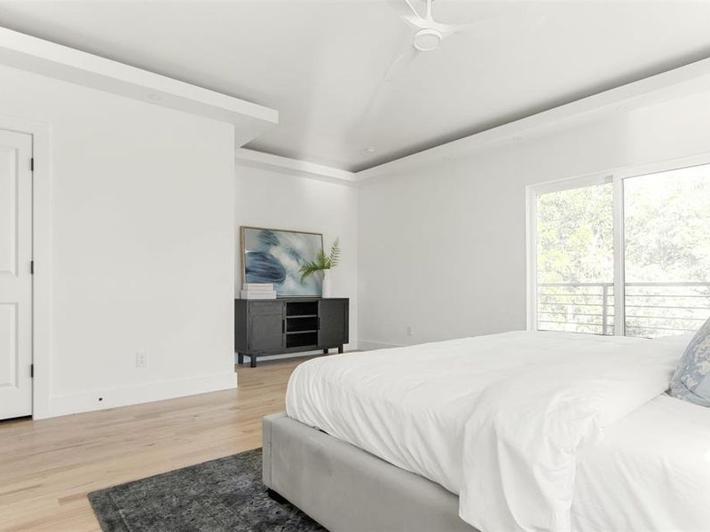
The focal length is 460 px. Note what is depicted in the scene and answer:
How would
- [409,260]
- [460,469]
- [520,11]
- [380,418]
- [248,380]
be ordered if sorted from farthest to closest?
[409,260] > [248,380] > [520,11] > [380,418] > [460,469]

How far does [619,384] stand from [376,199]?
541 centimetres

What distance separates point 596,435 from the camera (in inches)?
41.1

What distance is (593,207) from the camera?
4278mm

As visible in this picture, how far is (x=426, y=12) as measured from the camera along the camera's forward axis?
271 cm

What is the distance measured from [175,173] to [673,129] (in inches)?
162

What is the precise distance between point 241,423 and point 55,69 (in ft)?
9.13

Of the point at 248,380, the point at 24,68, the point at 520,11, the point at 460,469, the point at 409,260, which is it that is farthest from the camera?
the point at 409,260

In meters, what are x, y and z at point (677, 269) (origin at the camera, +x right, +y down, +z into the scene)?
(2.60, 0.02, 3.65)

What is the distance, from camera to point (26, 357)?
3.31 metres

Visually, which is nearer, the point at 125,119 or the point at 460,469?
the point at 460,469

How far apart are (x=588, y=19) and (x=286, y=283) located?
4.21 m

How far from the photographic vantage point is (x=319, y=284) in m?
6.20

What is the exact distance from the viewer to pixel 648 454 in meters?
0.96

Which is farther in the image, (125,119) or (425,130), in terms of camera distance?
(425,130)

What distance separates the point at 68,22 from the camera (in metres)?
3.02

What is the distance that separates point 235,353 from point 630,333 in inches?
164

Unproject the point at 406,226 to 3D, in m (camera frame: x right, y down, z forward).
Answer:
(0.67, -0.51, 5.98)

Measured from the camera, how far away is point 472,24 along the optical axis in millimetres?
2361

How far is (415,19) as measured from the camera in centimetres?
246

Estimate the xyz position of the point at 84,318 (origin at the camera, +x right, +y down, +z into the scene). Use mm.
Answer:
(-2040, 399, 3536)

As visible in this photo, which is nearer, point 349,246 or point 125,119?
point 125,119

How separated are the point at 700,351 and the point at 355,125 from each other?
13.3 ft
